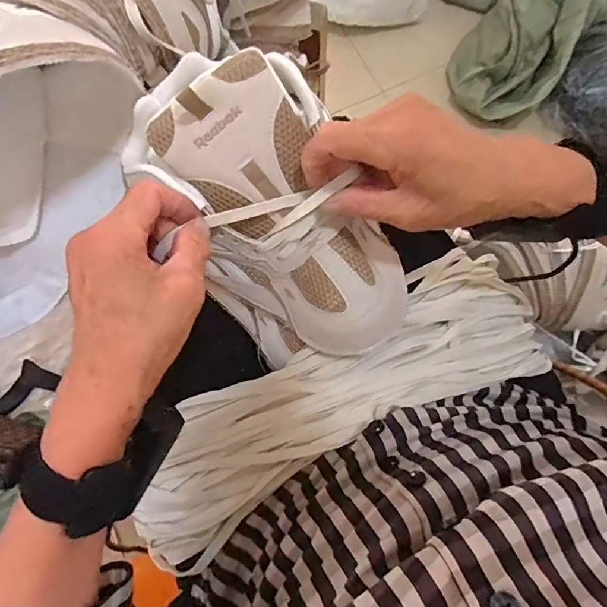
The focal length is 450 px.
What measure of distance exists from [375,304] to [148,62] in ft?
0.784

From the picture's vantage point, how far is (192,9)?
32.0 cm

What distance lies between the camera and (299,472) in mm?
344

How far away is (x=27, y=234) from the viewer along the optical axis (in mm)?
346

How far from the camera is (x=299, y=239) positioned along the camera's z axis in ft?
1.016

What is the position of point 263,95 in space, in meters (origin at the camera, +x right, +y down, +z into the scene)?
(-0.024, -0.123, 0.262)

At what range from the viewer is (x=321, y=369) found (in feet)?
1.138

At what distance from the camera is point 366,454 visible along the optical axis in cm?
30.4

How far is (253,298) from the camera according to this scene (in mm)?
348

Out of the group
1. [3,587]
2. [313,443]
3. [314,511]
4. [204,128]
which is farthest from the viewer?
[313,443]

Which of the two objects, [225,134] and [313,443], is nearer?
[225,134]

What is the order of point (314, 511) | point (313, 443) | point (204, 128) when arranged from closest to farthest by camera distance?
point (204, 128) < point (314, 511) < point (313, 443)

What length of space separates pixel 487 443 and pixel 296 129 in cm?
23.3

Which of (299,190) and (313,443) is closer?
(299,190)

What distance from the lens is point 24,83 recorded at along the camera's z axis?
307 mm

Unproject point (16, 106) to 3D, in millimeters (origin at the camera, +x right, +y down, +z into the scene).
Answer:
(-203, -139, 310)

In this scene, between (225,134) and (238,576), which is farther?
(238,576)

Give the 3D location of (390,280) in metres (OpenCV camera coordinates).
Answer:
(0.062, -0.017, 0.324)

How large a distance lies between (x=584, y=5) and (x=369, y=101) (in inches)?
15.95

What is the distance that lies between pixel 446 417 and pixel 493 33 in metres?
0.891

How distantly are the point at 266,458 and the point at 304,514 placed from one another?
48mm

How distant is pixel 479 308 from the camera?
0.379 m

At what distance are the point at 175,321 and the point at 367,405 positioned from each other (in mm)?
171
